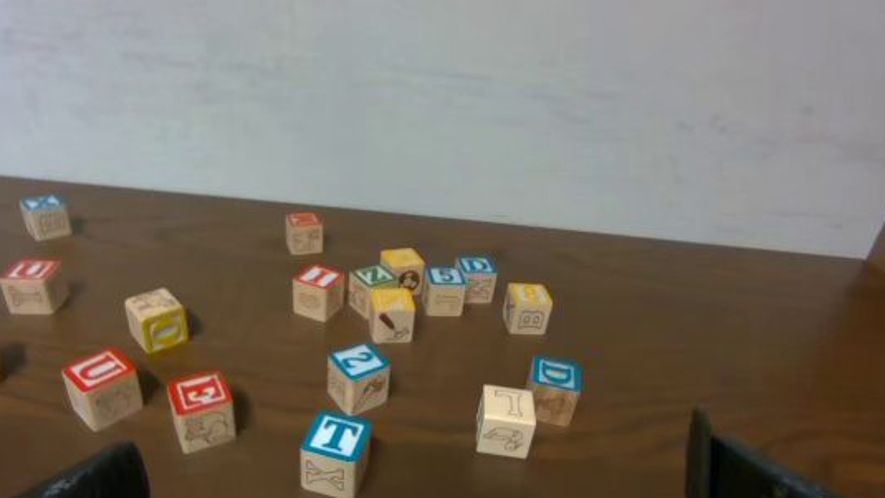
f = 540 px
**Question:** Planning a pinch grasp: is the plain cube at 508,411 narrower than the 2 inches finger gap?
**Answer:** Yes

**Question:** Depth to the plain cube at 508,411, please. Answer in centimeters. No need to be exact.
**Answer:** 31 centimeters

